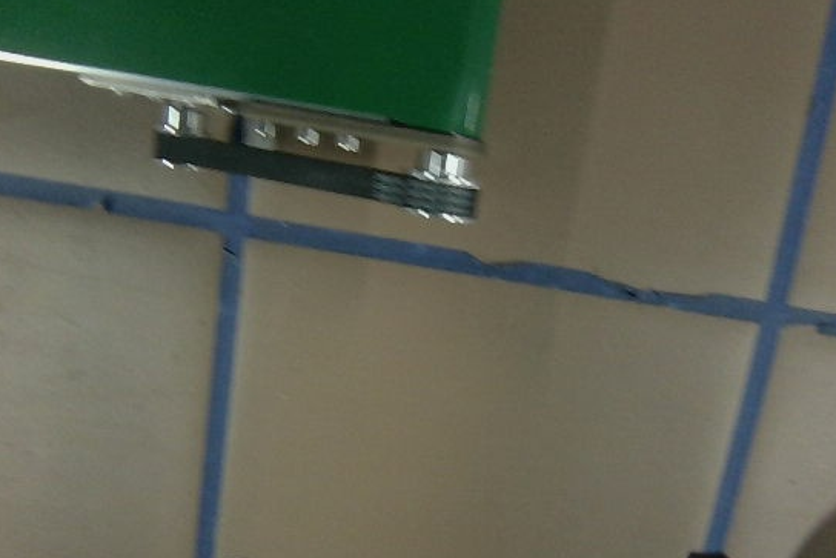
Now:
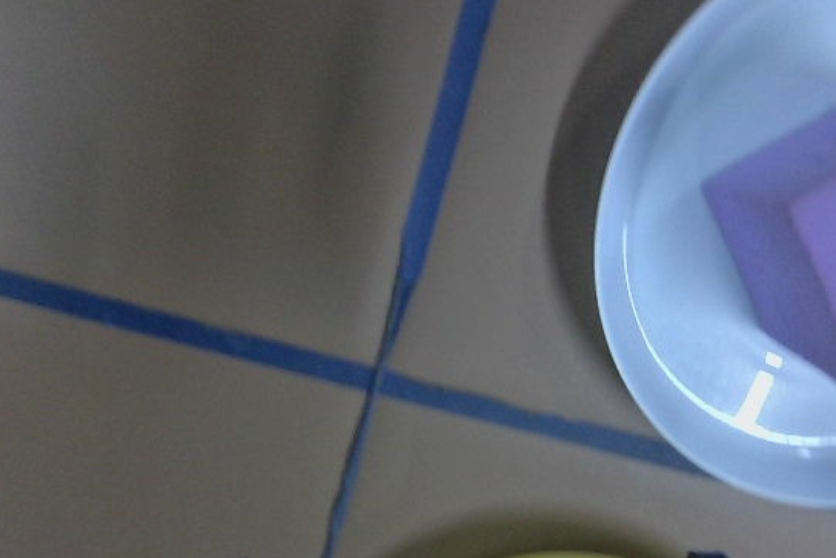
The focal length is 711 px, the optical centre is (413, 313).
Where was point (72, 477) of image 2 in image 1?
out of view
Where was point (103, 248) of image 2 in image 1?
out of view
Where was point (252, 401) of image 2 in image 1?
out of view
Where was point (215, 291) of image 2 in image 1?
out of view
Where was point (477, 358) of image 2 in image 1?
out of view
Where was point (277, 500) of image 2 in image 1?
out of view
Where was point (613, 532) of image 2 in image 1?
out of view
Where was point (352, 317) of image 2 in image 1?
out of view
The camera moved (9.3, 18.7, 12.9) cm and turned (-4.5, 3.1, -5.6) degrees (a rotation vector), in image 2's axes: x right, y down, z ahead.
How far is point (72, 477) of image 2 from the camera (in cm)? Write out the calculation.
In image 1: out of view, so can't triangulate
Depth: about 27.1 cm
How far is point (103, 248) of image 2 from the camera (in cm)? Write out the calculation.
In image 1: out of view, so can't triangulate
Depth: about 24.6 cm
